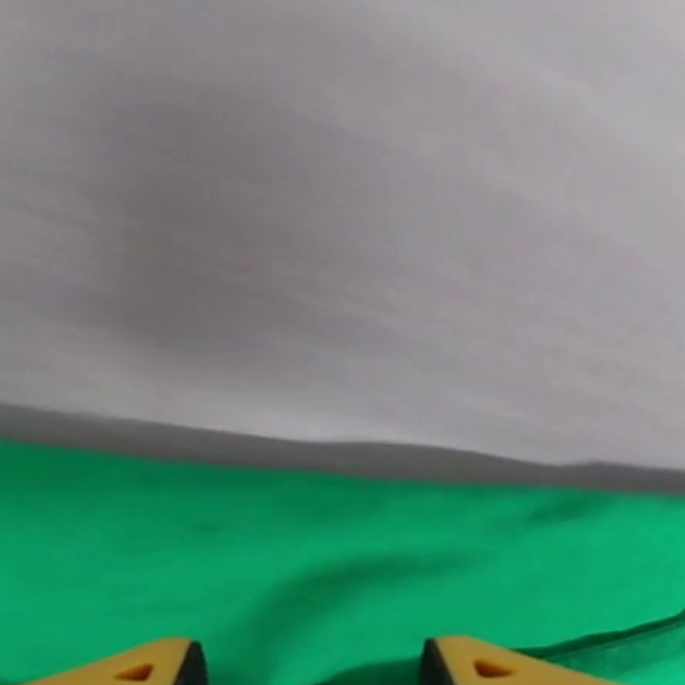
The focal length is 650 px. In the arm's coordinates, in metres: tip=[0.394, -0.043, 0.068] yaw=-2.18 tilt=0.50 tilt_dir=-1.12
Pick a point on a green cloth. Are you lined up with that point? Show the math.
Green cloth: pixel (347, 569)
Spot straight below the gripper: (233, 561)
Gap right in the picture ≈ 0.028 m
Gap up in the picture ≈ -0.005 m
Picture right, in the arm's axes = (cos(yaw), sin(yaw)) = (cos(-2.18), sin(-2.18)) = (-0.572, -0.820)
Picture up, in the arm's axes = (-sin(yaw), cos(yaw)) = (0.820, -0.572)
Move = gap right · picture right + gap up · picture up = 0.028 · (-0.572, -0.820) + (-0.005) · (0.820, -0.572) = (-0.020, -0.020) m
New position = tip + move = (0.394, -0.043) + (-0.020, -0.020) = (0.374, -0.063) m
Length of the move = √((-0.020)² + (-0.020)²) = 0.028 m
Lined up (within 0.02 m)? 0.028 ≥ 0.02, so no
